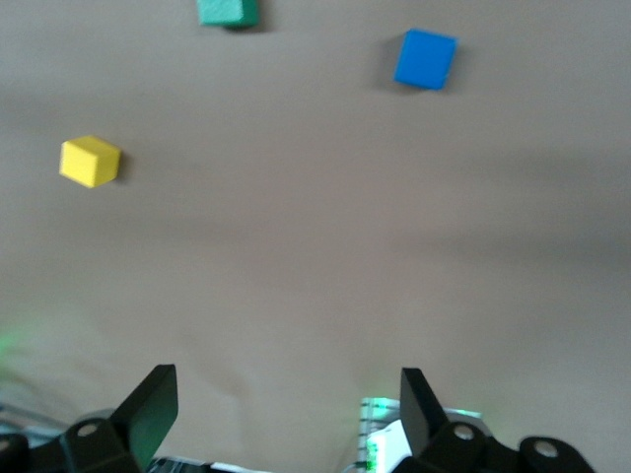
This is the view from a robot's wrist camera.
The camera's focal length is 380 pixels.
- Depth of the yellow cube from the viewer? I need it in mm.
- ~501 millimetres
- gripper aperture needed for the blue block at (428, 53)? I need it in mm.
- ~52 millimetres
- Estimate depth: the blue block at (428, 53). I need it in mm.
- ~384 millimetres
